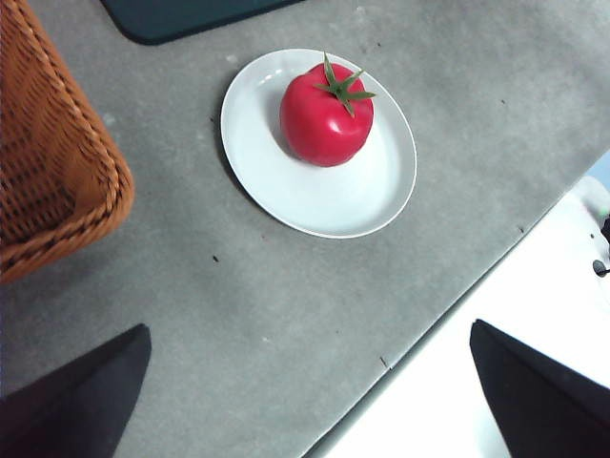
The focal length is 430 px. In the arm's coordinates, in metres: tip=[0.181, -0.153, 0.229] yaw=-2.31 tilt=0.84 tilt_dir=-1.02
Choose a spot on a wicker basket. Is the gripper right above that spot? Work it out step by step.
Wicker basket: pixel (67, 191)
Spot straight below the gripper: (224, 393)
Gap right in the picture ≈ -0.123 m
Gap up in the picture ≈ 0.127 m
Picture right, in the arm's axes = (cos(yaw), sin(yaw)) = (cos(-2.31), sin(-2.31)) = (-0.674, -0.739)
Picture up, in the arm's axes = (-sin(yaw), cos(yaw)) = (0.739, -0.674)
Move = gap right × picture right + gap up × picture up = -0.123 × (-0.674, -0.739) + 0.127 × (0.739, -0.674) = (0.177, 0.005) m
New position = tip + move = (0.181, -0.153) + (0.177, 0.005) = (0.358, -0.148) m
Length of the move = √(0.177² + 0.005²) = 0.177 m
Lined up (within 0.02 m)? 0.177 ≥ 0.02, so no
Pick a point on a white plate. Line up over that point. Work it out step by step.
White plate: pixel (346, 200)
Spot straight below the gripper: (224, 393)
Gap right in the picture ≈ 0.094 m
Gap up in the picture ≈ 0.164 m
Picture right, in the arm's axes = (cos(yaw), sin(yaw)) = (cos(-2.31), sin(-2.31)) = (-0.674, -0.739)
Picture up, in the arm's axes = (-sin(yaw), cos(yaw)) = (0.739, -0.674)
Move = gap right × picture right + gap up × picture up = 0.094 × (-0.674, -0.739) + 0.164 × (0.739, -0.674) = (0.058, -0.180) m
New position = tip + move = (0.181, -0.153) + (0.058, -0.180) = (0.239, -0.333) m
Length of the move = √(0.058² + (-0.180)²) = 0.189 m
Lined up to begin with (within 0.02 m)? 0.189 ≥ 0.02, so no
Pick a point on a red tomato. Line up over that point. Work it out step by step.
Red tomato: pixel (325, 134)
Spot straight below the gripper: (224, 393)
Gap right in the picture ≈ 0.052 m
Gap up in the picture ≈ 0.183 m
Picture right, in the arm's axes = (cos(yaw), sin(yaw)) = (cos(-2.31), sin(-2.31)) = (-0.674, -0.739)
Picture up, in the arm's axes = (-sin(yaw), cos(yaw)) = (0.739, -0.674)
Move = gap right × picture right + gap up × picture up = 0.052 × (-0.674, -0.739) + 0.183 × (0.739, -0.674) = (0.100, -0.162) m
New position = tip + move = (0.181, -0.153) + (0.100, -0.162) = (0.281, -0.315) m
Length of the move = √(0.100² + (-0.162)²) = 0.190 m
Lined up to begin with (within 0.02 m)? 0.190 ≥ 0.02, so no
